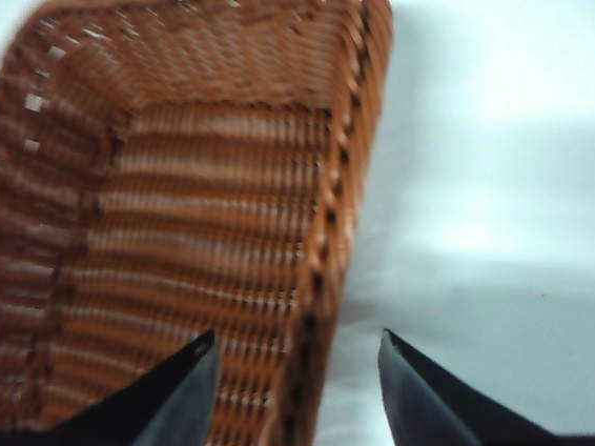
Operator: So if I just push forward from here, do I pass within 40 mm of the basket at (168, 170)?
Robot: no
